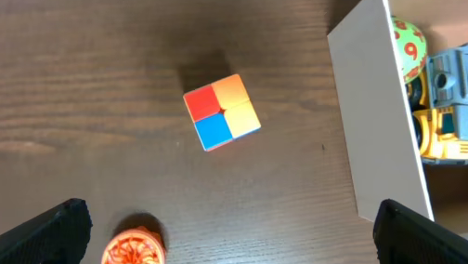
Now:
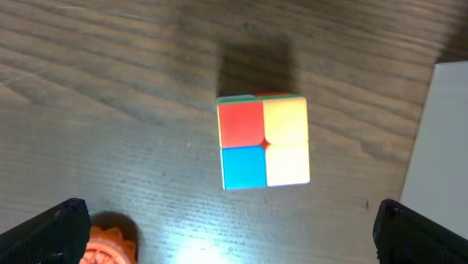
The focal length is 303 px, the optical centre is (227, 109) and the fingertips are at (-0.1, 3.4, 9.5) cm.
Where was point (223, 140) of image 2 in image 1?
[194, 117]
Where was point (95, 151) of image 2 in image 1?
[111, 169]
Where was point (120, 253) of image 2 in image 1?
[149, 237]
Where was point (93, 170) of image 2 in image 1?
[113, 184]
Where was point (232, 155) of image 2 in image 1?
[203, 124]
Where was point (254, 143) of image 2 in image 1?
[215, 112]
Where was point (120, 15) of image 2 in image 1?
[105, 71]
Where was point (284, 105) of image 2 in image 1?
[226, 82]
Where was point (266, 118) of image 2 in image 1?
[217, 94]
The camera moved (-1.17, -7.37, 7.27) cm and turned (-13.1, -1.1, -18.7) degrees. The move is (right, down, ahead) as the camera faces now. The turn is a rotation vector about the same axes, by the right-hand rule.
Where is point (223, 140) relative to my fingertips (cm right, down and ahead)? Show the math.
In image 1: (194, 117)
Lens distortion: small
With the camera's turn undone = (194, 117) rotated by (13.1, 1.1, 18.7) degrees = (210, 38)
Shift in y = 38 - 140 = -102 px
Pixels from centre = 38 - 109 = -71 px
Depth = (focal length × move down - pixels from centre × move ahead) / shift = (303 × (-7.37) - (-71) × 7.27) / (-102) = (-2233.11 - (-516.17)) / (-102) = -1716.94 / (-102) = 16.8 cm
Right of the camera = (x - centre x) × depth / focal length = (223 - 227) × 16.8 / 303 = -0.2 cm
Down from the camera = (y - centre y) × depth / focal length = (140 - 109) × 16.8 / 303 = 1.7 cm
Offset = (right, down, depth) - fingertips = (-0.2, 1.7, 16.8) - (-0.1, 3.4, 9.5) = (-0.1, -1.7, 7.3) cm
Between the fingers? no
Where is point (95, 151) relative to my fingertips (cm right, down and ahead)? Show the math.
In image 1: (111, 169)
Lens distortion: small
With the camera's turn undone = (111, 169) rotated by (13.1, 1.1, 18.7) degrees = (116, 61)
Shift in y = 61 - 151 = -90 px
Pixels from centre = 61 - 109 = -48 px
Depth = (focal length × move down - pixels from centre × move ahead) / shift = (303 × (-7.37) - (-48) × 7.27) / (-90) = (-2233.11 - (-348.96)) / (-90) = -1884.15 / (-90) = 20.9 cm
Right of the camera = (x - centre x) × depth / focal length = (95 - 227) × 20.9 / 303 = -9.1 cm
Down from the camera = (y - centre y) × depth / focal length = (151 - 109) × 20.9 / 303 = 2.9 cm
Offset = (right, down, depth) - fingertips = (-9.1, 2.9, 20.9) - (-0.1, 3.4, 9.5) = (-9.0, -0.5, 11.4) cm
Between the fingers? no
